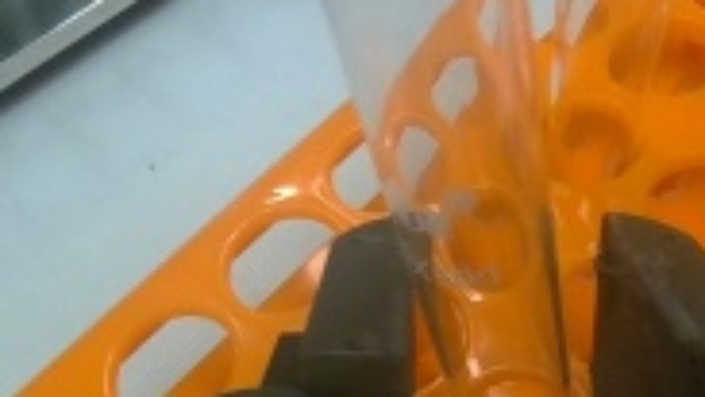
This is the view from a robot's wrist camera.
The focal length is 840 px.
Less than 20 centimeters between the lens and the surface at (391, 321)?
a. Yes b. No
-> a
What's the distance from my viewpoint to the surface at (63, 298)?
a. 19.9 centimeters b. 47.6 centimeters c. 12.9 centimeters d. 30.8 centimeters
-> a
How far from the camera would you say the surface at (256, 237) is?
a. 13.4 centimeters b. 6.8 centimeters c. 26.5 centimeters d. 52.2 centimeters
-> a
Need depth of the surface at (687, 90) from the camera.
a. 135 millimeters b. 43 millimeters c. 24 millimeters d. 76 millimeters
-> a
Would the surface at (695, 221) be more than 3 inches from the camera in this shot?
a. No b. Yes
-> b
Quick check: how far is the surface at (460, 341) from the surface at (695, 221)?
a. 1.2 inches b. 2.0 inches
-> b
